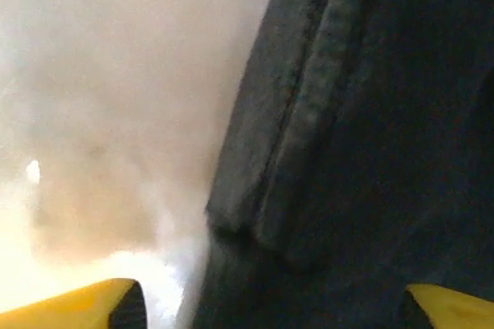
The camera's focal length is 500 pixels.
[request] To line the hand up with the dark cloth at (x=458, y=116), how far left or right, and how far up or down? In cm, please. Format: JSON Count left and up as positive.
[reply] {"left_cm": -3.9, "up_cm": 2.7}
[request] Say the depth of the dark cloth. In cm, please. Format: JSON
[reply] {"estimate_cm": 10.5}
